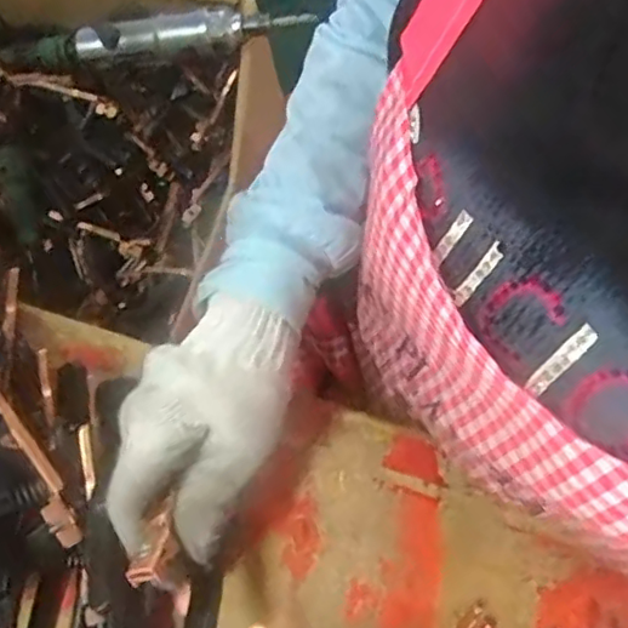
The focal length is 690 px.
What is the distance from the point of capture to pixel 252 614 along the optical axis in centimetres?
35.1

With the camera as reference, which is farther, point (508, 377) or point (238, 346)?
point (238, 346)

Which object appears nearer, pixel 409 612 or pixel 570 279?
pixel 570 279

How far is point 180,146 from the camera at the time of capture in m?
0.661

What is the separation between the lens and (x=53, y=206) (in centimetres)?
64.5

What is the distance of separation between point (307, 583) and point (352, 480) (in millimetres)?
58

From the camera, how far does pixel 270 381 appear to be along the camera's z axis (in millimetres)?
321

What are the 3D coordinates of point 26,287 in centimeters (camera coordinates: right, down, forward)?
(-26.9, -2.4, 62.9)

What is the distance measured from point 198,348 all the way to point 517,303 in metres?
0.148

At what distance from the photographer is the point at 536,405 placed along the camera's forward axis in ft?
0.833

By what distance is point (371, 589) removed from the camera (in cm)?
36.1

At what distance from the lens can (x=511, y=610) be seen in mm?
364

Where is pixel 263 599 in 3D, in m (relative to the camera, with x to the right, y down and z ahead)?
(-0.026, 0.147, 0.354)

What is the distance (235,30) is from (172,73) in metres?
0.097

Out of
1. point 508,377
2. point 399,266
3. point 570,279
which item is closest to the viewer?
point 570,279

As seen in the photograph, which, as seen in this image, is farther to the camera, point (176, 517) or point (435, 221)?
point (176, 517)

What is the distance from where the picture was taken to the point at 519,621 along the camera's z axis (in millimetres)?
363

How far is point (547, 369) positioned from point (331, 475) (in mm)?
166

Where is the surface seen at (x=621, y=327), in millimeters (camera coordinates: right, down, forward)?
(94, 4, 222)

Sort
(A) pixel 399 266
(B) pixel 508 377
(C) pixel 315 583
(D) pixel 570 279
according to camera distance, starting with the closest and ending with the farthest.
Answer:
(D) pixel 570 279 → (B) pixel 508 377 → (A) pixel 399 266 → (C) pixel 315 583

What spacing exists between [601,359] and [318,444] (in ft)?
0.616

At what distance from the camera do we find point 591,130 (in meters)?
0.213

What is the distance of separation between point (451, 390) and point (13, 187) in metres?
0.503
